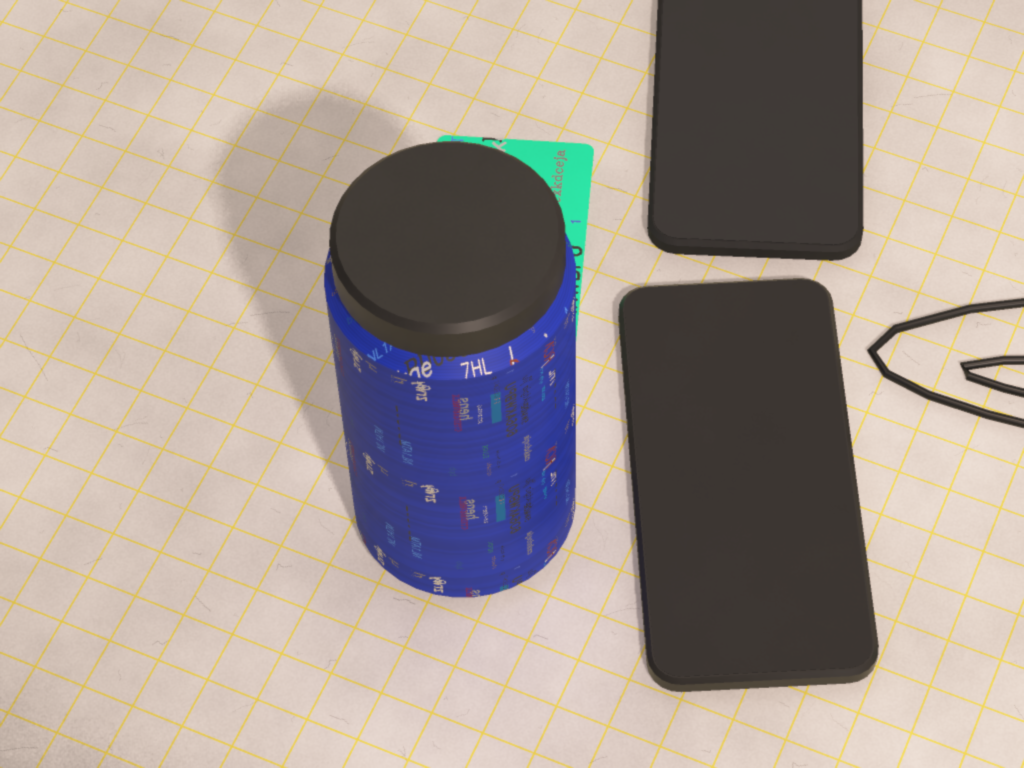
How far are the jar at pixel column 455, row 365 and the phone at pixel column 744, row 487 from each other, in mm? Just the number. 155
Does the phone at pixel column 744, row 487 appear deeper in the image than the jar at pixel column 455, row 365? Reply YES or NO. YES
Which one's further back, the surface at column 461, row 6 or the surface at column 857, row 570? surface at column 461, row 6
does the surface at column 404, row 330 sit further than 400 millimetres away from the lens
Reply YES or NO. YES
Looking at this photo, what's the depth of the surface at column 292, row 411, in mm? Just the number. 891
